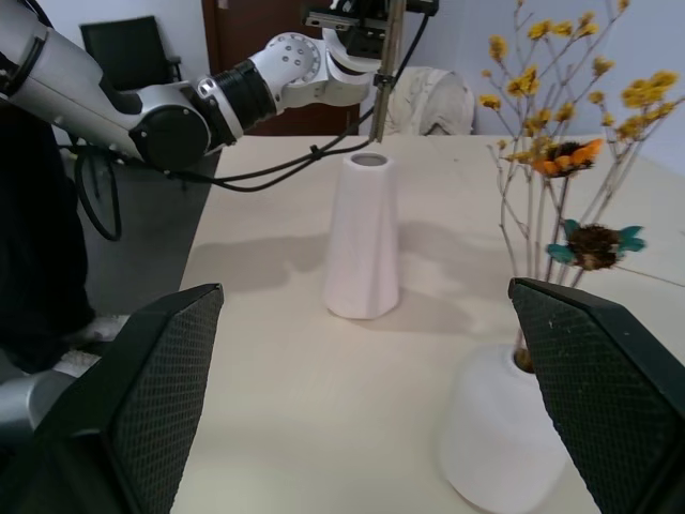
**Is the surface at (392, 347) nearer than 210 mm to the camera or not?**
No.

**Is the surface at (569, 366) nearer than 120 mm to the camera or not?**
Yes.

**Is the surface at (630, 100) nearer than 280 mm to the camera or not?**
Yes.

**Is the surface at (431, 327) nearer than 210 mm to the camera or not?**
No.

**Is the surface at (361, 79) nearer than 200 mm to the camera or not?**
No.

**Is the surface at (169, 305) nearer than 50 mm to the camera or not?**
No.

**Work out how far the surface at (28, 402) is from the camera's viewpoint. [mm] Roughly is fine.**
382 mm.

